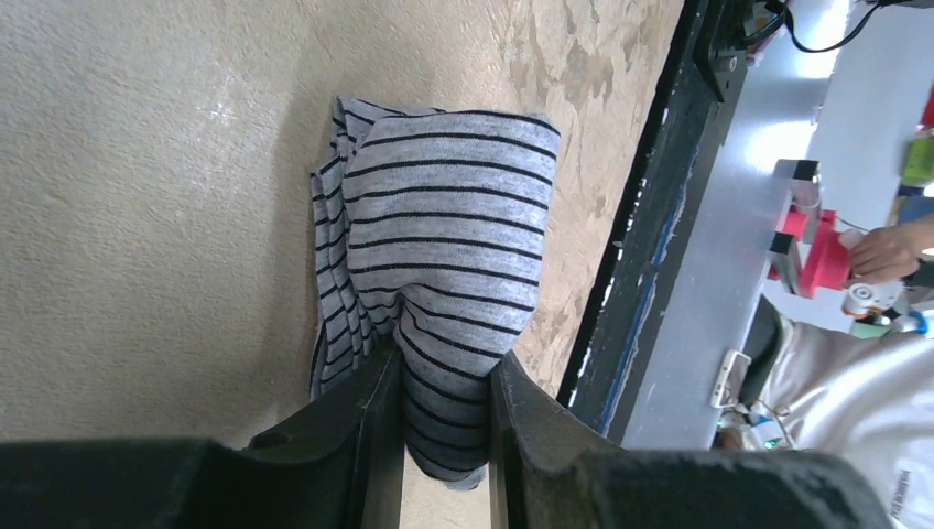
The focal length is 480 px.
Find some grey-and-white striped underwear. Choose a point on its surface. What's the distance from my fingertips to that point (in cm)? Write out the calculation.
Where the fingertips would meet: at (449, 345), depth ≈ 14.8 cm
Grey-and-white striped underwear: at (433, 182), depth ≈ 11.2 cm
Ahead = object depth - fingertip depth = 11.2 - 14.8 = -3.6 cm
Right of the fingertips ≈ -0.2 cm
Down from the fingertips ≈ -4.4 cm
Straight-line distance = √(ahead² + right² + down²) = √((-3.6)² + (-0.2)² + (-4.4)²) = 5.7 cm
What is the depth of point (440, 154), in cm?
11.1
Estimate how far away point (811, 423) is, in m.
0.96
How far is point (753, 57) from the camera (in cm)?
39.1
